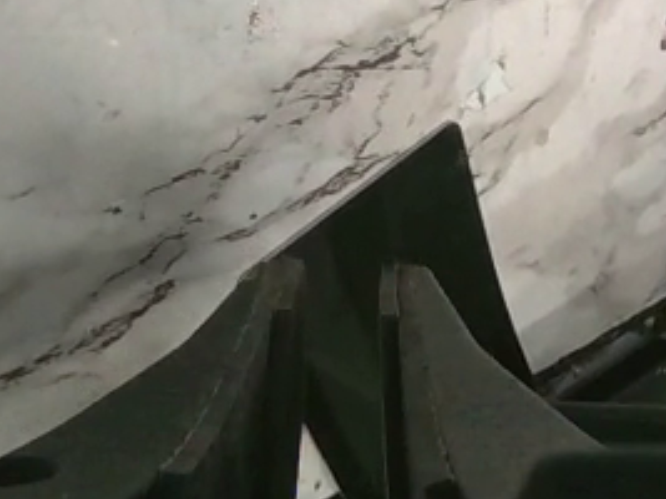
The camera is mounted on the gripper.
Which is further off, the surface at <233, 315> or the surface at <490, 168>?

The surface at <490, 168>.

What is the direct line distance between the surface at <243, 8> and the surface at <235, 163> in cm?

2.6 cm.

checking depth order, the surface at <350, 415> or the surface at <352, 33> nearer the camera?

The surface at <352, 33>.

